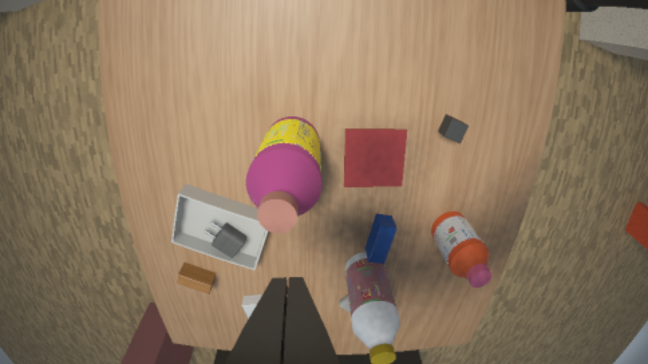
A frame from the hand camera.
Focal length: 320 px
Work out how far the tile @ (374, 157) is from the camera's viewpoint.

40.0cm

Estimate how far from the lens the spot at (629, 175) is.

141.7cm

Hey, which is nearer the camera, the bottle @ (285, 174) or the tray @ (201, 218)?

the bottle

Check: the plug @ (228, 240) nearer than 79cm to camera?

yes

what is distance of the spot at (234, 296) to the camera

50.5cm

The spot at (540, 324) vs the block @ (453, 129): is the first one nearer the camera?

no

